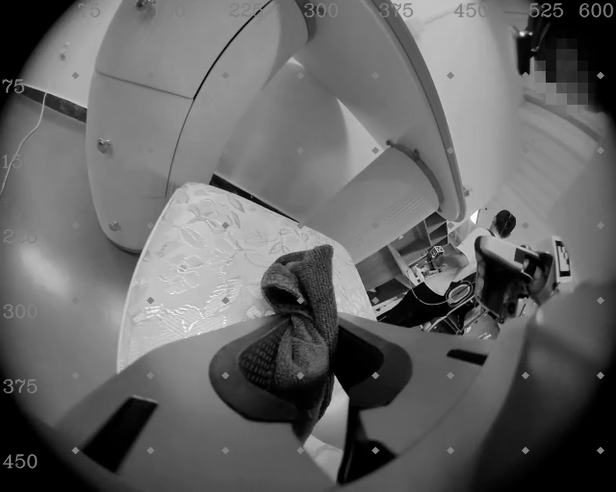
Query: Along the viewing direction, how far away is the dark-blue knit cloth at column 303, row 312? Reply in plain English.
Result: 0.067 m from the camera.
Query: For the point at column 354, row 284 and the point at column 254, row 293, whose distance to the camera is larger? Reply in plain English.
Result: the point at column 354, row 284
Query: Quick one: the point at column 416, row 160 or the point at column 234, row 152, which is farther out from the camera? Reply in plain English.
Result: The point at column 234, row 152 lies farther out.
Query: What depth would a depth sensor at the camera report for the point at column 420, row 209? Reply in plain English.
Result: Roughly 0.383 m.
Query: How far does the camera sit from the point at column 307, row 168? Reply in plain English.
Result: The camera is 0.735 m from the point at column 307, row 168.
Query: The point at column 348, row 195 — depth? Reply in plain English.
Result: Around 0.486 m.
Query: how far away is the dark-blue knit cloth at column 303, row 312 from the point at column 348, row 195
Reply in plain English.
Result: Roughly 0.491 m.
